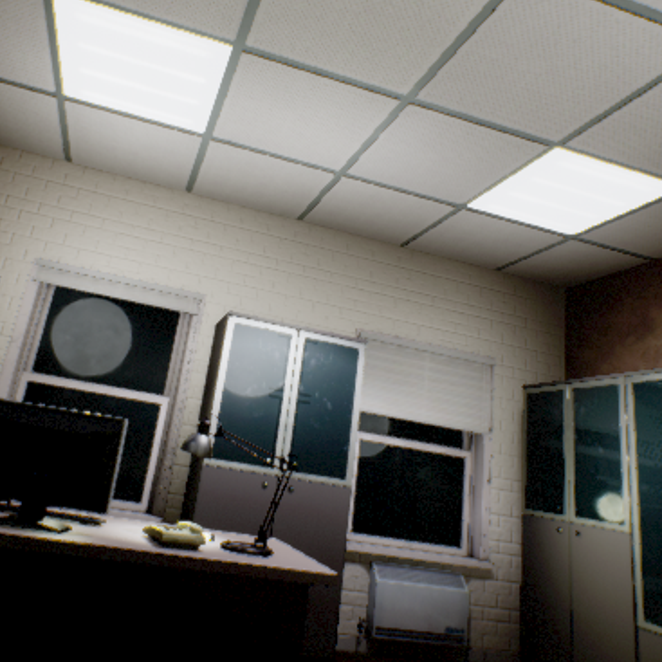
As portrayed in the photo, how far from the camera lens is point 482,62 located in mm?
2908

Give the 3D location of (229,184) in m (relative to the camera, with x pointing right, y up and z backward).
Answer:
(-0.83, 1.19, -4.51)

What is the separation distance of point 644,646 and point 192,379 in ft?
11.2

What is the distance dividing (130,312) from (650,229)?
13.3 feet

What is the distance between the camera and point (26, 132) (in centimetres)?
398

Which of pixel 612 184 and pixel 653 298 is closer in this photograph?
pixel 612 184

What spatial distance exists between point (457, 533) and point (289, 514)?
6.07 ft

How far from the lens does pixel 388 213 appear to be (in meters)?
4.74

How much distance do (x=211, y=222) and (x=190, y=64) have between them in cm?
181

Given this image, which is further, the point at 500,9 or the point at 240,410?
the point at 240,410

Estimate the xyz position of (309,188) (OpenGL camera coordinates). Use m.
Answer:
(-0.19, 1.13, -4.44)

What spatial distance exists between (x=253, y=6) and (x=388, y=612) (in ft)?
14.0

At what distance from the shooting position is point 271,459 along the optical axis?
161 inches

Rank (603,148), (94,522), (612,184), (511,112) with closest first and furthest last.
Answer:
(94,522), (511,112), (603,148), (612,184)

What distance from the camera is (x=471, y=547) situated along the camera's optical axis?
17.2ft

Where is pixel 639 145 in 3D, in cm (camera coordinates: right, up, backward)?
(178, 111, -351)

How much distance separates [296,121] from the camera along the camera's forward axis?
3557mm

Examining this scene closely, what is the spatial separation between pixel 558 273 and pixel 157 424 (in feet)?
12.6

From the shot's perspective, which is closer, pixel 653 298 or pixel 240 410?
pixel 240 410

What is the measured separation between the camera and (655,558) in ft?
13.4

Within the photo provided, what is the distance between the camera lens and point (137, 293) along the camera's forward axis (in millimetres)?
4404

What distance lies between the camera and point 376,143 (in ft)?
12.2

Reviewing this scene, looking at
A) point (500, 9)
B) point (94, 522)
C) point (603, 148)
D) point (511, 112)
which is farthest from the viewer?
point (603, 148)
